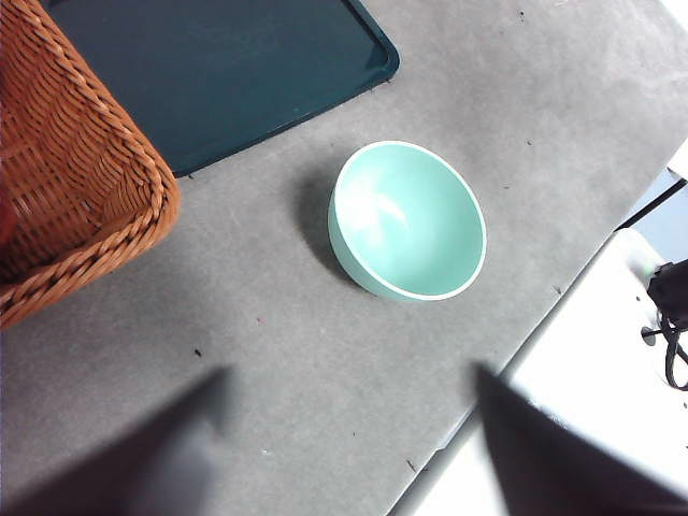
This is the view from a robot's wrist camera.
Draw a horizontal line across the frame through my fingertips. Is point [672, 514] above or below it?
In the frame, point [672, 514] is below the fingertips.

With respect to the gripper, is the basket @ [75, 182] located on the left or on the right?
Easy: left.

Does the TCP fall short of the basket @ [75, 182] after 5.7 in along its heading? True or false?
True

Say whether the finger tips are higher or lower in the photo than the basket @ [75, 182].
In the photo, the finger tips appear lower than the basket @ [75, 182].

